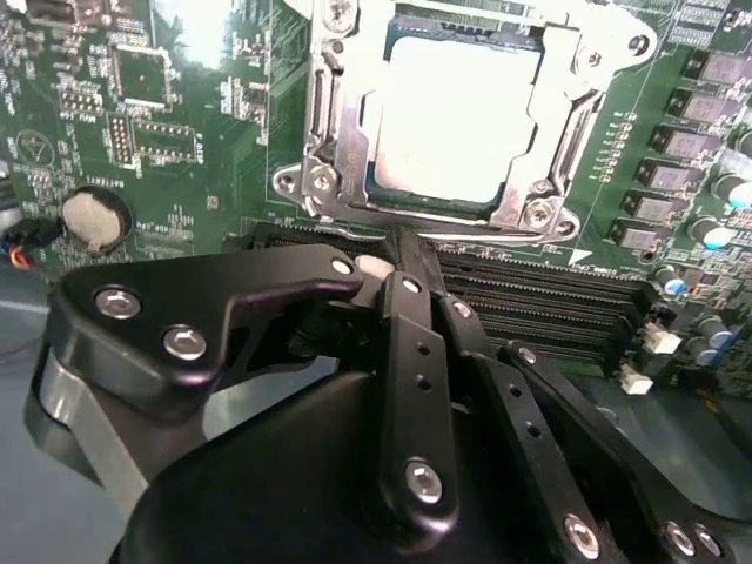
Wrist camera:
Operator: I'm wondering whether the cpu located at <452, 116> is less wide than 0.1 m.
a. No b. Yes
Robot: b. Yes
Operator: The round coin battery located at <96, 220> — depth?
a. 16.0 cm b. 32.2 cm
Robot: a. 16.0 cm
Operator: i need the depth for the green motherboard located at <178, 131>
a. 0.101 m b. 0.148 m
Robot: b. 0.148 m
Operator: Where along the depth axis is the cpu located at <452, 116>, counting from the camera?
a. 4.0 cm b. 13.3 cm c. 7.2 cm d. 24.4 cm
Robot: b. 13.3 cm
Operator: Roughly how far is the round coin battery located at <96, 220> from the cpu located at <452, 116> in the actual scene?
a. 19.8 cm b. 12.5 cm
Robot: b. 12.5 cm
